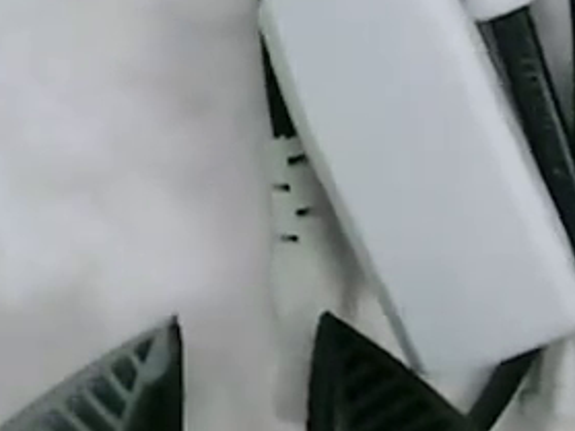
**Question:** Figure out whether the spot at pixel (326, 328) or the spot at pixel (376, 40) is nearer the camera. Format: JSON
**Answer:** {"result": "spot at pixel (376, 40)"}

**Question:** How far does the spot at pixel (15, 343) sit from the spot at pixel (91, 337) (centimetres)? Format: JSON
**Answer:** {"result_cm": 1.2}

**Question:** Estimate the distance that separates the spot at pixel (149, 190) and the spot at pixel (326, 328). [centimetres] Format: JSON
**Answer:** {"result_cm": 3.3}

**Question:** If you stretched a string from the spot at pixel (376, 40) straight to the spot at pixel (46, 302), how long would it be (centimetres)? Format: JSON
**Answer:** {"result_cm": 7.3}

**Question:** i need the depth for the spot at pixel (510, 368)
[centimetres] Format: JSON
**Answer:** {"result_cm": 14.2}

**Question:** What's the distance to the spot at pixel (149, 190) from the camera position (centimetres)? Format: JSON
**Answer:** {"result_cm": 13.6}

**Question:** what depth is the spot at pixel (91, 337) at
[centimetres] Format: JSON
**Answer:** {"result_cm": 14.6}

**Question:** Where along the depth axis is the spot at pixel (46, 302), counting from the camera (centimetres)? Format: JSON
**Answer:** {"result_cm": 14.4}

